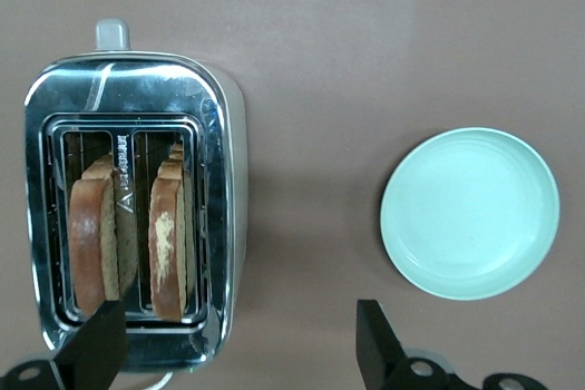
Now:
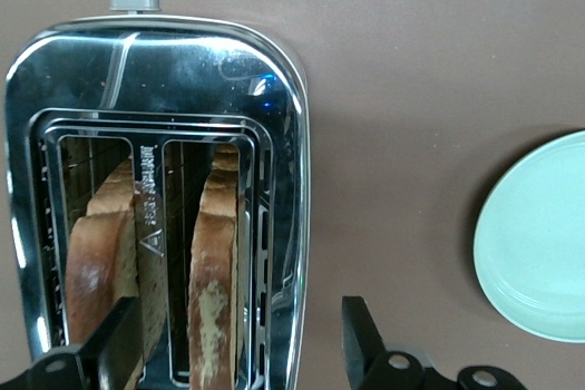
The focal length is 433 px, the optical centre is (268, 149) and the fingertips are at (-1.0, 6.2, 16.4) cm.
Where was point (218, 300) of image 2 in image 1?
[168, 224]
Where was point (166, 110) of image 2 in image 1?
[134, 111]
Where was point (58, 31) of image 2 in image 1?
[63, 62]
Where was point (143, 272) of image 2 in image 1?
[119, 227]
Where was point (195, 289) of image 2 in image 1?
[152, 218]
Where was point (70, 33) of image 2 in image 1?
[71, 63]
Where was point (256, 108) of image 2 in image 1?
[193, 107]
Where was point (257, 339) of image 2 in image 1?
[201, 274]
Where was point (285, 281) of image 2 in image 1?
[218, 226]
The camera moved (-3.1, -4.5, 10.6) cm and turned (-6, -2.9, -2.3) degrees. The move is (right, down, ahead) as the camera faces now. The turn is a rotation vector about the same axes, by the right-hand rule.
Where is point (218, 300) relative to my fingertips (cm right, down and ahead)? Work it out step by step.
Same point in image 1: (168, 224)
Lens distortion: small
With the camera's turn undone = (168, 224) rotated by (6, 2.9, 2.3) degrees = (190, 174)
Shift in y = 174 - 300 = -126 px
Pixels from centre = 174 - 149 = 25 px
Depth = (focal length * move down - pixels from centre * move ahead) / shift = (433 * (-4.5) - 25 * 10.6) / (-126) = (-1948.5 - 265) / (-126) = -2213.5 / (-126) = 17.6 cm
Right of the camera = (x - centre x) * depth / focal length = (218 - 268) * 17.6 / 433 = -2.0 cm
Down from the camera = (y - centre y) * depth / focal length = (300 - 149) * 17.6 / 433 = 6.1 cm
Offset = (right, down, depth) - fingertips = (-2.0, 6.1, 17.6) - (-1.0, 6.2, 16.4) = (-1.0, -0.1, 1.2) cm
Between the fingers? maybe
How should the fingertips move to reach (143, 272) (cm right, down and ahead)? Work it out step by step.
Same point in image 1: (119, 227)
Lens distortion: small
With the camera's turn undone = (119, 227) rotated by (6, 2.9, 2.3) degrees = (143, 175)
Shift in y = 175 - 272 = -97 px
Pixels from centre = 175 - 149 = 26 px
Depth = (focal length * move down - pixels from centre * move ahead) / shift = (433 * (-4.5) - 26 * 10.6) / (-97) = (-1948.5 - 275.6) / (-97) = -2224.1 / (-97) = 22.9 cm
Right of the camera = (x - centre x) * depth / focal length = (143 - 268) * 22.9 / 433 = -6.6 cm
Down from the camera = (y - centre y) * depth / focal length = (272 - 149) * 22.9 / 433 = 6.5 cm
Offset = (right, down, depth) - fingertips = (-6.6, 6.5, 22.9) - (-1.0, 6.2, 16.4) = (-5.6, 0.3, 6.5) cm
Between the fingers? no
